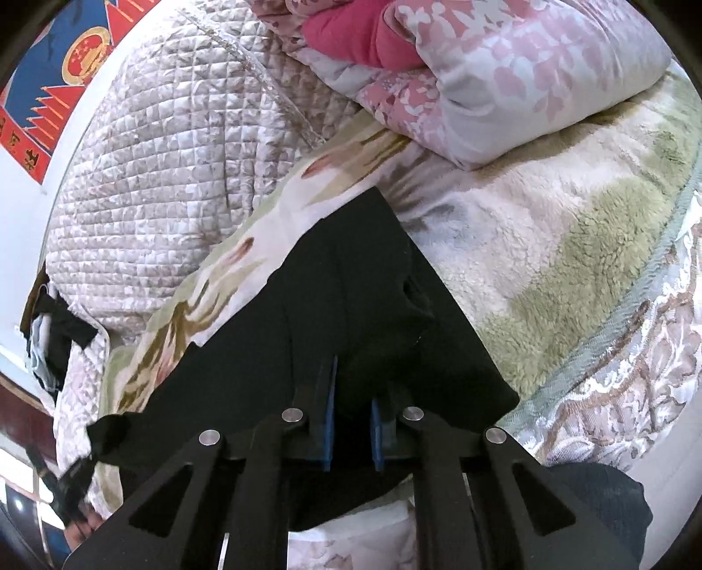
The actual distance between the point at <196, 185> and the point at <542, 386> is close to 559 mm.
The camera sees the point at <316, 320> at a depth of 177 mm.
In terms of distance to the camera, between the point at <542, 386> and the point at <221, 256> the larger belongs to the point at <221, 256>.
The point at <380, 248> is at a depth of 170 mm.
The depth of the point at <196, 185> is 422 mm.
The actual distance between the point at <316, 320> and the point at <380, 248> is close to 62 mm.
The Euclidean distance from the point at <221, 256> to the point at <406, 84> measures 392 mm.
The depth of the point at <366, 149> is 324 mm.
